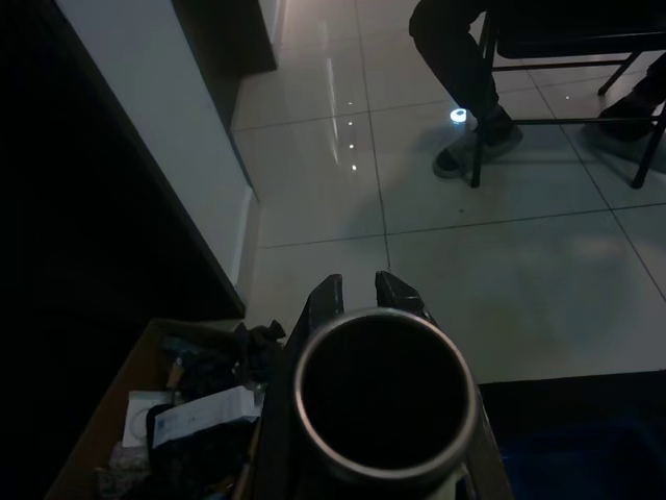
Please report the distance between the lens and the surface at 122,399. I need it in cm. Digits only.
58.2
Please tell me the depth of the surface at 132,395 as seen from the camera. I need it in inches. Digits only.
23.4
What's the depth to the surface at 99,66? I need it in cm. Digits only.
41.7
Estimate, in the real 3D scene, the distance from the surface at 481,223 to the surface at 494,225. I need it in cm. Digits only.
2.8
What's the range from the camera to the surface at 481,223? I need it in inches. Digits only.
34.8
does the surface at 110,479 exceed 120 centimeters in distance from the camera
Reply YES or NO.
NO
